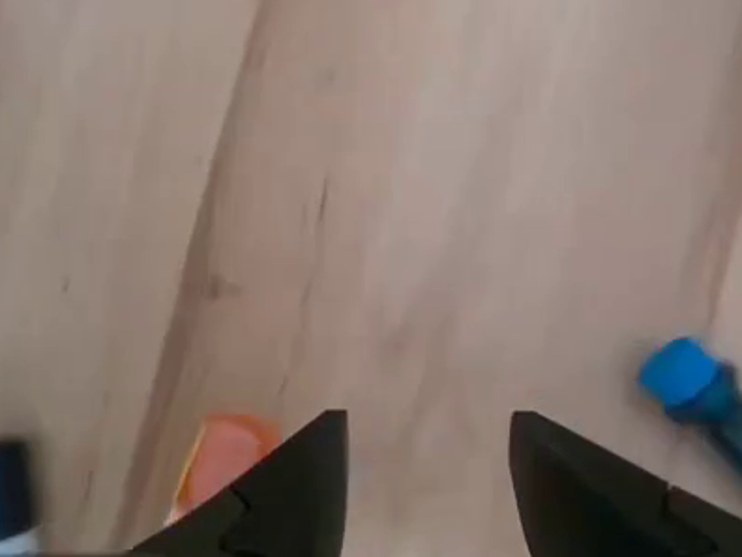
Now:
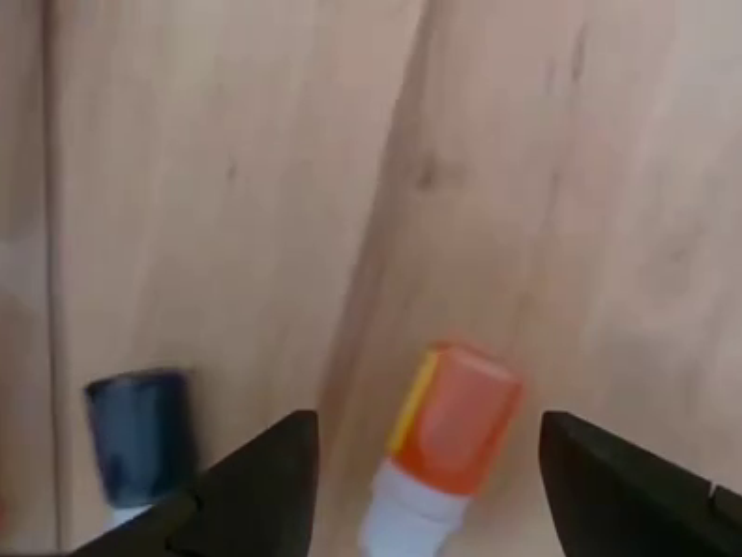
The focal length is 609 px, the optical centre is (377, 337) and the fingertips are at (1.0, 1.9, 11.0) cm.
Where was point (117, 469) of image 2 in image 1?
out of view
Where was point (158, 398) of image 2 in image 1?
[0, 462]
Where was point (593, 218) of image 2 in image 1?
[334, 324]
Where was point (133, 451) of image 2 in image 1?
out of view
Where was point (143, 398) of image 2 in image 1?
out of view
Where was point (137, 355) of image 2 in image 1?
out of view
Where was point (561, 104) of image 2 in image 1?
[310, 239]
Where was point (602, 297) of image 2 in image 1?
[339, 385]
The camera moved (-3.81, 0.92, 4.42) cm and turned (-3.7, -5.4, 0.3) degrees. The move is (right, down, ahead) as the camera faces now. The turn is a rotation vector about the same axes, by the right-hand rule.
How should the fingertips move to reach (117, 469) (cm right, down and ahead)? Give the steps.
Same point in image 1: out of view, so can't triangulate
Estimated depth ≈ 11.6 cm
Right of the camera = (x - centre x) × depth / focal length = (117 - 377) × 11.6 / 609 = -5.0 cm
Down from the camera = (y - centre y) × depth / focal length = (469 - 337) × 11.6 / 609 = 2.5 cm
Offset = (right, down, depth) - fingertips = (-5.0, 2.5, 11.6) - (1.0, 1.9, 11.0) = (-6.0, 0.6, 0.6) cm
Would the fingertips close on that exact spot? no
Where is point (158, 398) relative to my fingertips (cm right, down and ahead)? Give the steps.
Same point in image 1: (0, 462)
Lens distortion: small
Corrected for the turn = (0, 462) rotated by (3.7, 5.4, -0.3) degrees = (79, 418)
Parallax in x = 79 - 158 = -79 px
Pixels from centre = 79 - 377 = -298 px
Depth = (focal length × move right - pixels from centre × move ahead) / parallax = (609 × (-3.81) - (-298) × 4.42) / (-79) = (-2320.29 - (-1317.16)) / (-79) = -1003.13 / (-79) = 12.7 cm
Right of the camera = (x - centre x) × depth / focal length = (158 - 377) × 12.7 / 609 = -4.6 cm
Down from the camera = (y - centre y) × depth / focal length = (398 - 337) × 12.7 / 609 = 1.3 cm
Offset = (right, down, depth) - fingertips = (-4.6, 1.3, 12.7) - (1.0, 1.9, 11.0) = (-5.6, -0.6, 1.7) cm
Would the fingertips close on that exact spot? no
